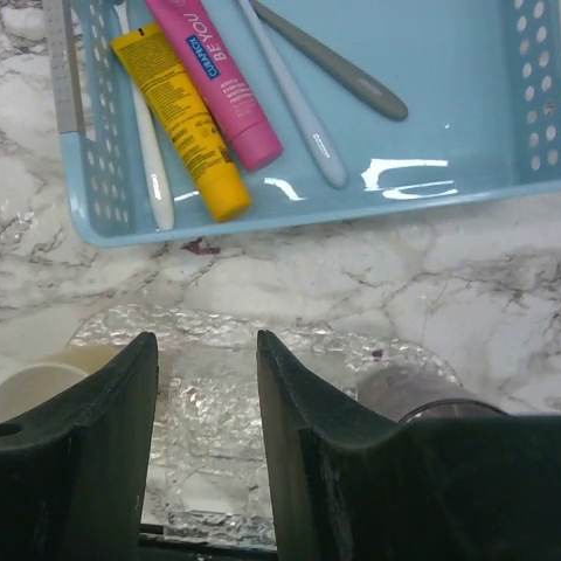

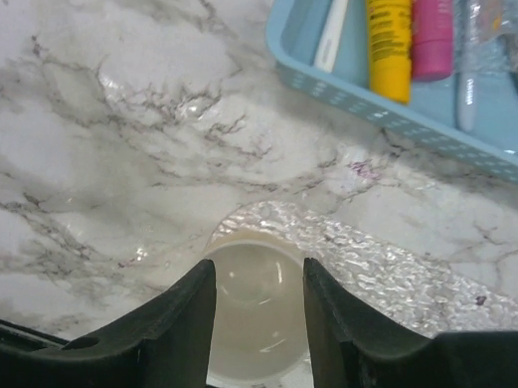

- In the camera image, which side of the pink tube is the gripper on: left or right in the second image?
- left
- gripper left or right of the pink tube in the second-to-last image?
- right
